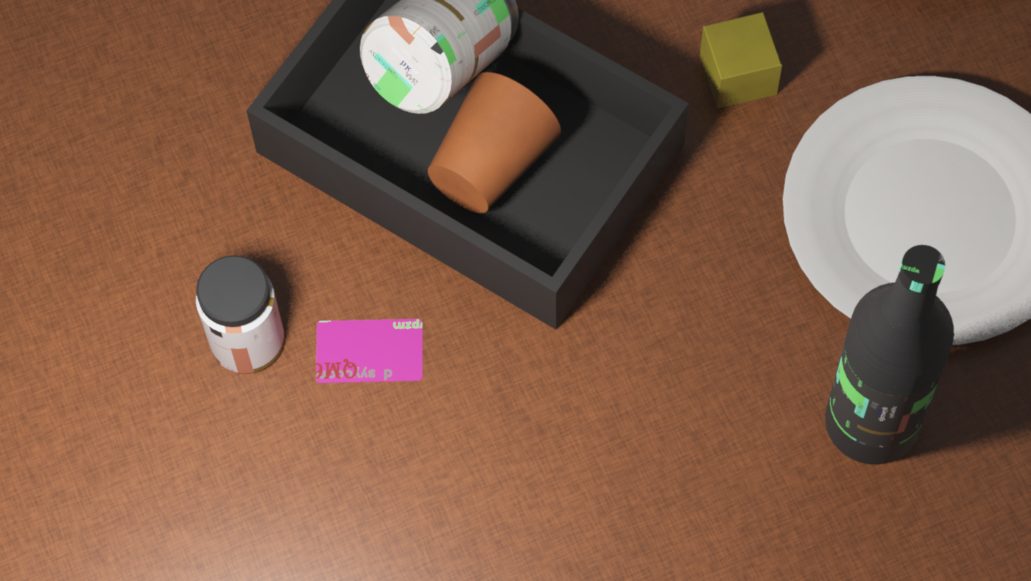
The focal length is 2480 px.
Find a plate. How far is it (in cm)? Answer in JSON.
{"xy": [915, 192], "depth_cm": 206.5}
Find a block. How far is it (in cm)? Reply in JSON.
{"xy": [740, 60], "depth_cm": 206.3}
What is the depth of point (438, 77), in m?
1.968
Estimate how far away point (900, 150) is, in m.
2.081
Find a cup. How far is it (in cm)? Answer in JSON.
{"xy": [492, 141], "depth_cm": 200.6}
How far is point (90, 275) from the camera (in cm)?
205.0
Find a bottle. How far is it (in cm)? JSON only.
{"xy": [891, 362], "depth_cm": 179.5}
